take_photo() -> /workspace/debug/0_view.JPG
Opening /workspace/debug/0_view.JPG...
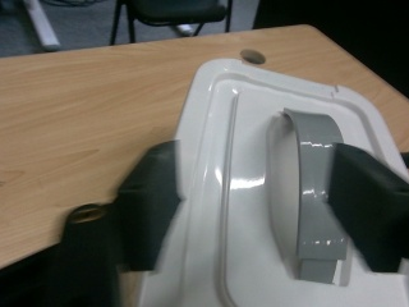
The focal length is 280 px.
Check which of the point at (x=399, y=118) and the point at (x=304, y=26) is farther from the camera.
The point at (x=304, y=26).
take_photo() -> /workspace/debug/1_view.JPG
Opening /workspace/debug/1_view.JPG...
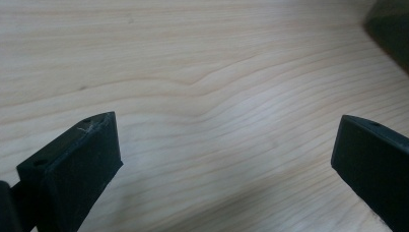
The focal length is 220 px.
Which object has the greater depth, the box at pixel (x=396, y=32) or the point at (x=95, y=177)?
The box at pixel (x=396, y=32).
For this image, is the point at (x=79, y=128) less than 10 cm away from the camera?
Yes.
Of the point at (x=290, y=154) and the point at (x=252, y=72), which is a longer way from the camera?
The point at (x=252, y=72).
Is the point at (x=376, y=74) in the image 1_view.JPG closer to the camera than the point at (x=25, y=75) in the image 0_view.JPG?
Yes.
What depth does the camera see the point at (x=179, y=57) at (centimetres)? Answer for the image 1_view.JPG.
16.0 cm.
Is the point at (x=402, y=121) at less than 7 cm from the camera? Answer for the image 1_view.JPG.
No.
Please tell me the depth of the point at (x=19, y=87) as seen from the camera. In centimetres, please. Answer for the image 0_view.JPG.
36.7 cm.
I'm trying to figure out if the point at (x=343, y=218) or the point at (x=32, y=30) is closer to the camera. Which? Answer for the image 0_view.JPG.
The point at (x=343, y=218).
